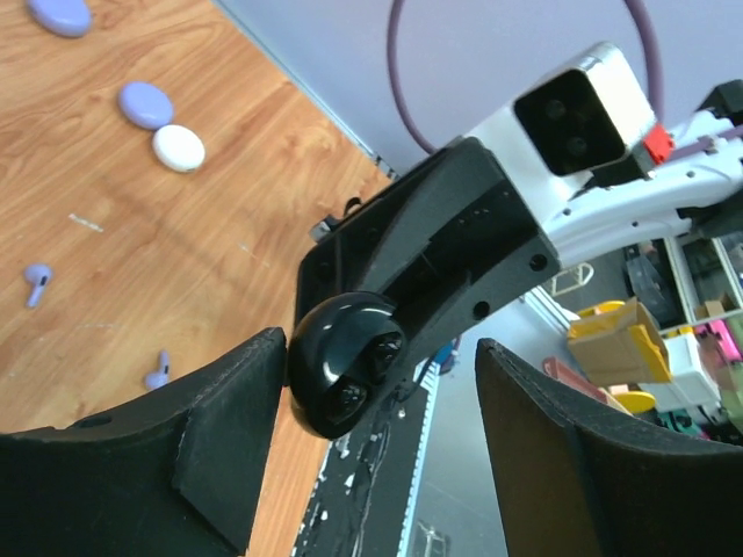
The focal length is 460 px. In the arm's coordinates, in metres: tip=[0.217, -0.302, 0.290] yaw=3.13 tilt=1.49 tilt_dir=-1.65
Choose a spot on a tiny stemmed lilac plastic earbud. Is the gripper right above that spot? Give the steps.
Tiny stemmed lilac plastic earbud: pixel (37, 273)
Spot straight below the gripper: (376, 338)
Gap right in the picture: about -0.105 m
Gap up in the picture: about 0.116 m
Picture right, in the arm's axes = (cos(yaw), sin(yaw)) = (cos(3.13), sin(3.13)) = (-1.000, 0.012)
Picture up, in the arm's axes = (-sin(yaw), cos(yaw)) = (-0.012, -1.000)
Move = gap right * picture right + gap up * picture up = -0.105 * (-1.000, 0.012) + 0.116 * (-0.012, -1.000) = (0.104, -0.117) m
Goal = tip + move = (0.217, -0.302) + (0.104, -0.117) = (0.321, -0.419) m
Length of the move = sqrt(0.104^2 + (-0.117)^2) = 0.157 m
Lined up (within 0.02 m)? 0.157 >= 0.02, so no
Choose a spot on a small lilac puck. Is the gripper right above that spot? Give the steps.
Small lilac puck: pixel (145, 105)
Spot straight below the gripper: (376, 338)
Gap right in the picture: about -0.093 m
Gap up in the picture: about 0.315 m
Picture right, in the arm's axes = (cos(yaw), sin(yaw)) = (cos(3.13), sin(3.13)) = (-1.000, 0.012)
Picture up, in the arm's axes = (-sin(yaw), cos(yaw)) = (-0.012, -1.000)
Move = gap right * picture right + gap up * picture up = -0.093 * (-1.000, 0.012) + 0.315 * (-0.012, -1.000) = (0.089, -0.316) m
Goal = tip + move = (0.217, -0.302) + (0.089, -0.316) = (0.306, -0.618) m
Length of the move = sqrt(0.089^2 + (-0.316)^2) = 0.328 m
Lined up (within 0.02 m)? 0.328 >= 0.02, so no
